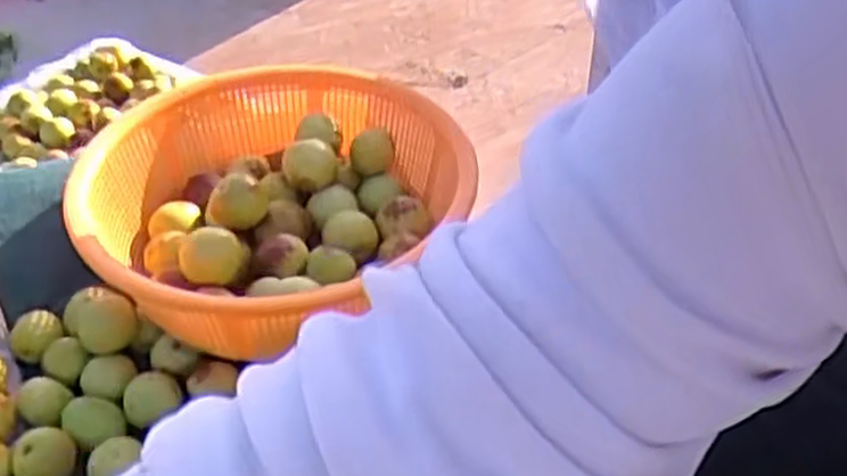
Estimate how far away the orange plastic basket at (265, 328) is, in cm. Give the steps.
Opposite edges: (62, 206), (474, 206)
Real span ≈ 28.6 cm
Span in pixels = 474 - 62 = 412 px
Focal length ≈ 870 px
Depth = focal length × real span / span in pixels = 870 × 28.6 / 412 = 60.4 cm
